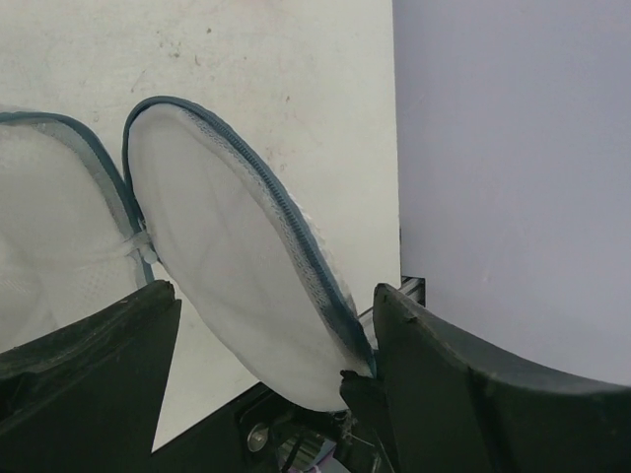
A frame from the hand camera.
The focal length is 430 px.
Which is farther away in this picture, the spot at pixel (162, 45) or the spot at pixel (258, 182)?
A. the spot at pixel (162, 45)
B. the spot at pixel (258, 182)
A. the spot at pixel (162, 45)
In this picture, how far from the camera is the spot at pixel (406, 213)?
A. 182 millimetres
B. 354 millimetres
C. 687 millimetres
C. 687 millimetres
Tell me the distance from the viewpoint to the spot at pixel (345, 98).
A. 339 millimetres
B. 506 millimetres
B. 506 millimetres
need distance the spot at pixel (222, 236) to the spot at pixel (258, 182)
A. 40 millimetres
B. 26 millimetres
A. 40 millimetres
